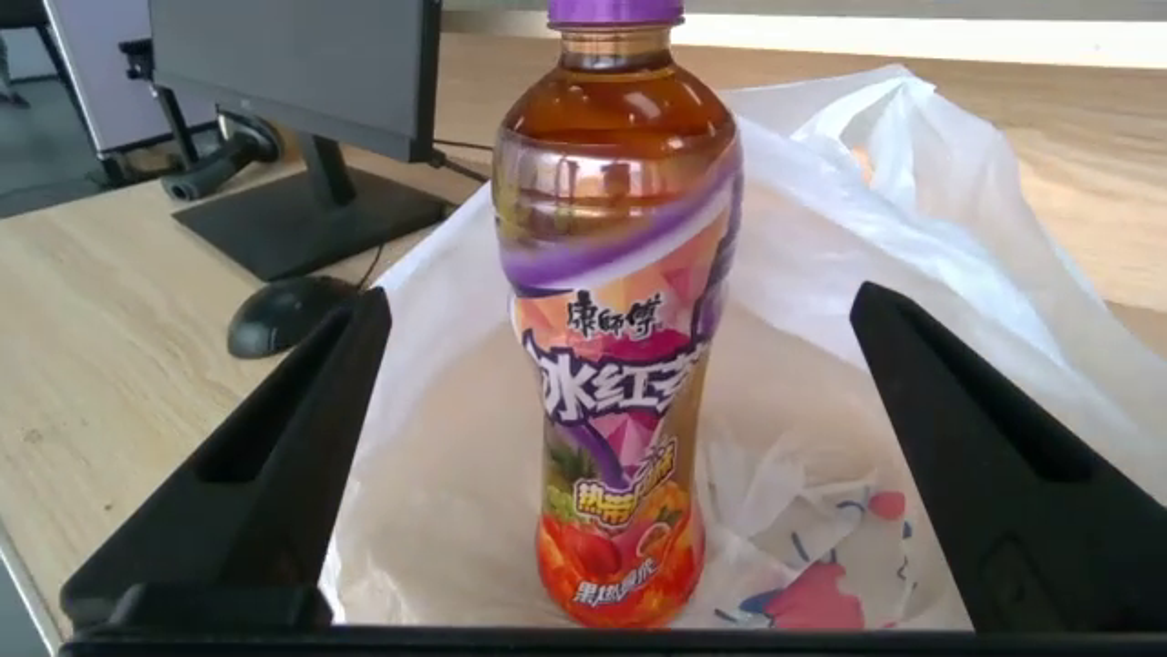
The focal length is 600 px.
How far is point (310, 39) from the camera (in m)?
0.421
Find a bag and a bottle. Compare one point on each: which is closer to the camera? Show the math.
Bag: at (908, 219), depth ≈ 19.2 cm
Bottle: at (617, 154), depth ≈ 12.5 cm
Comparison: 12.5 < 19.2
Closer to the camera: bottle
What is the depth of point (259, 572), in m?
0.070
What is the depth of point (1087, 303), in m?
0.188
